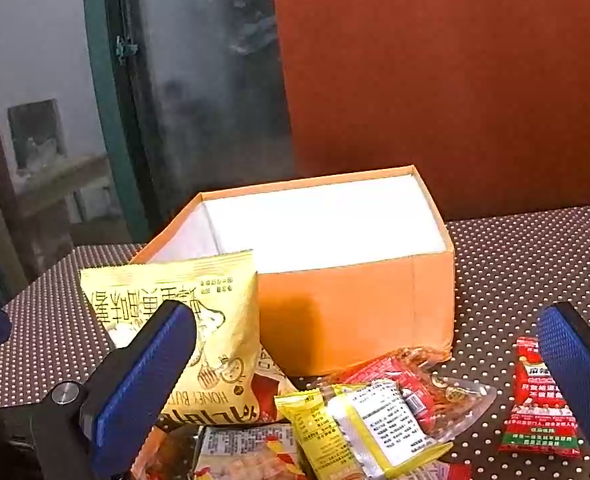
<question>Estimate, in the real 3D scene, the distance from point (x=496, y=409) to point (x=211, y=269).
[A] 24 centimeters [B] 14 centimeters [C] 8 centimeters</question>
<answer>A</answer>
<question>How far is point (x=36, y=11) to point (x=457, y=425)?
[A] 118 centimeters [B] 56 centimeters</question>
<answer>A</answer>
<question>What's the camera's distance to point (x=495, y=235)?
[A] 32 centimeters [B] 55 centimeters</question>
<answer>B</answer>
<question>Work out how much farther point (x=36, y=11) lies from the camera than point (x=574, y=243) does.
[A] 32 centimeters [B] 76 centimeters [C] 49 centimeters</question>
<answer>A</answer>
